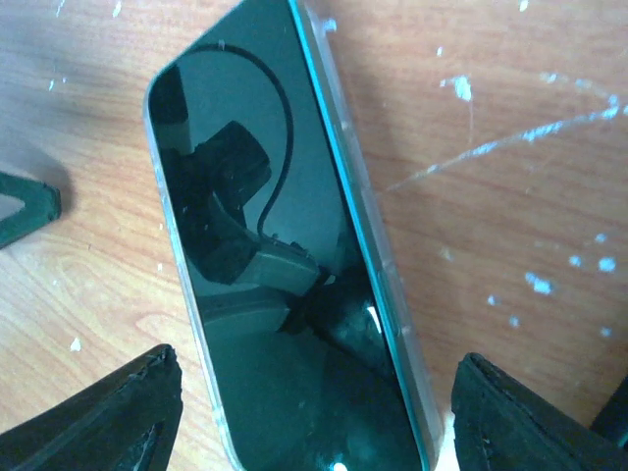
1. How far back from the lens is the dark phone seen at [266, 255] (cm)? Digits only.
11.6
2. How far back from the lens is the point at [510, 245] (cm)? Digits only.
10.2
3. How far back from the lens is the point at [574, 398] (cm)? Digits only.
9.7
4. How far back from the lens is the point at [612, 300] (cm)? Digits only.
9.3
